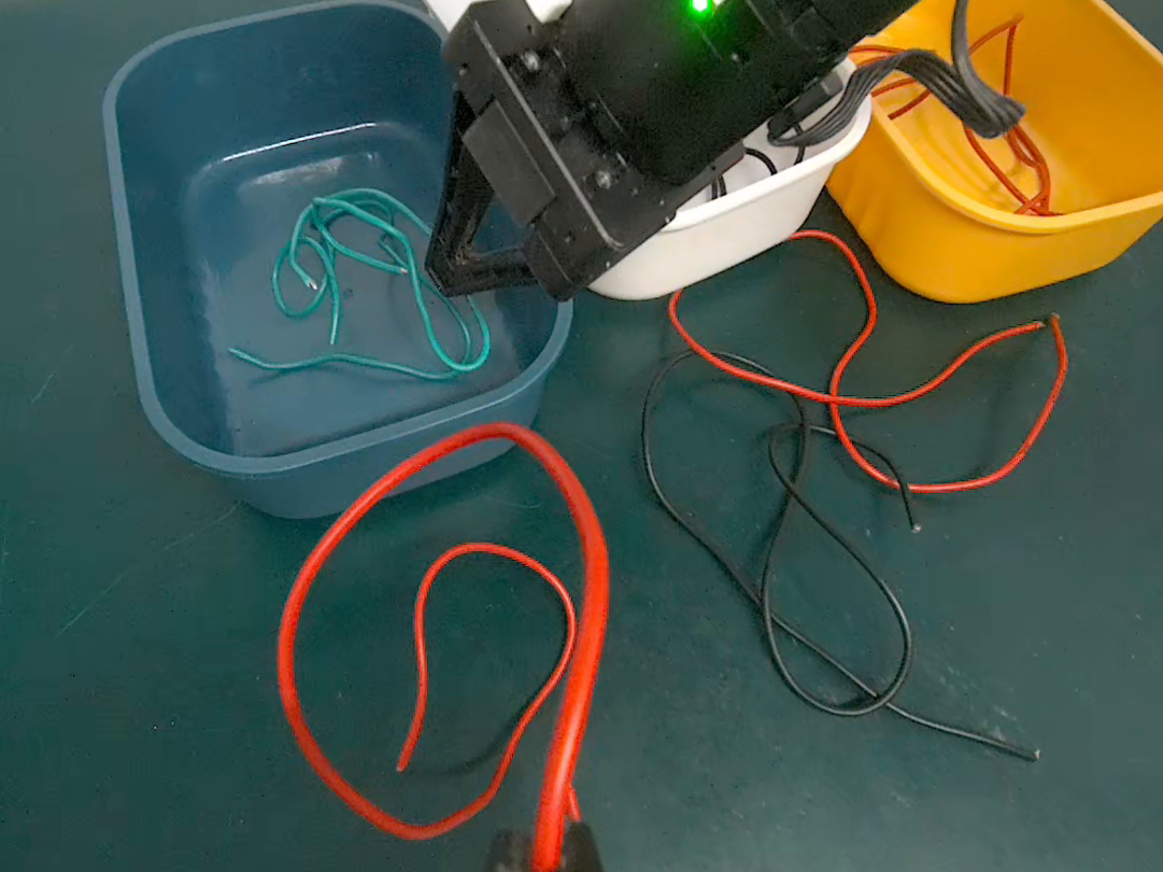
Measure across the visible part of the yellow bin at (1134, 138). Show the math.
Physical span ~ 17.5 cm
Opposite edges: (911, 290), (1140, 35)
Span in pixels = sqrt((1140 - 911)**2 + (290 - 35)**2) = 343 px
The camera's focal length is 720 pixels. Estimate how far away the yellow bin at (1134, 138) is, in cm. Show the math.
Depth = focal length * physical span / span in pixels = 720 * 17.5 / 343 = 36.7 cm
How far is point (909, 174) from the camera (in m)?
0.327
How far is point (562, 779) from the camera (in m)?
0.088
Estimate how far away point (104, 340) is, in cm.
34.8
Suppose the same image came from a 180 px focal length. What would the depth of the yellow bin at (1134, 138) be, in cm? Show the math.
Depth = focal length * physical span / span in pixels = 180 * 17.5 / 343 = 9.2 cm
